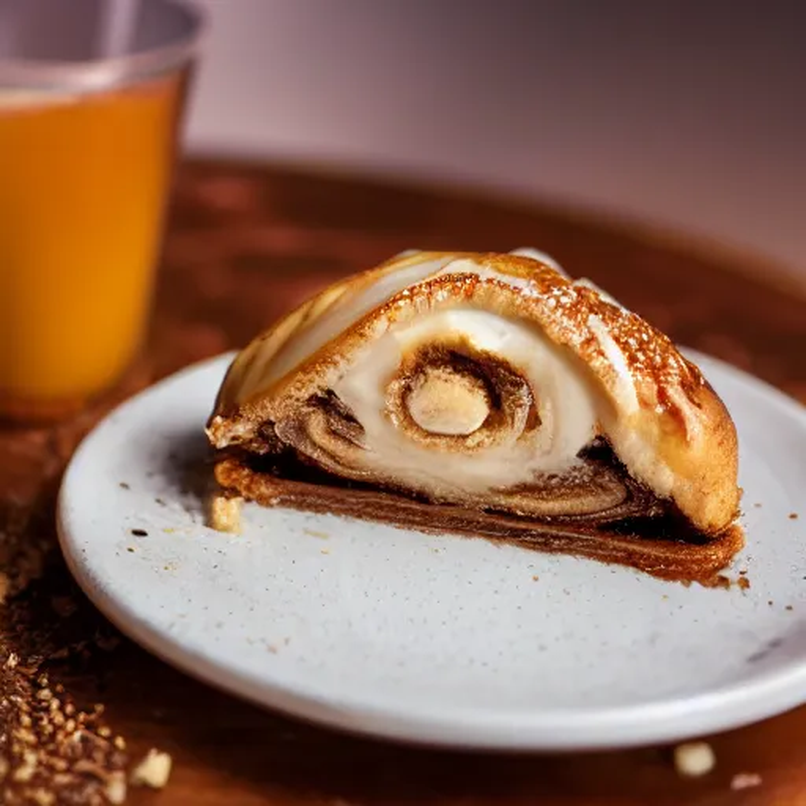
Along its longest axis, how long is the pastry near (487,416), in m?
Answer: 0.098 m
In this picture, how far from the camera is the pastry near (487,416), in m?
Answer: 0.413 m
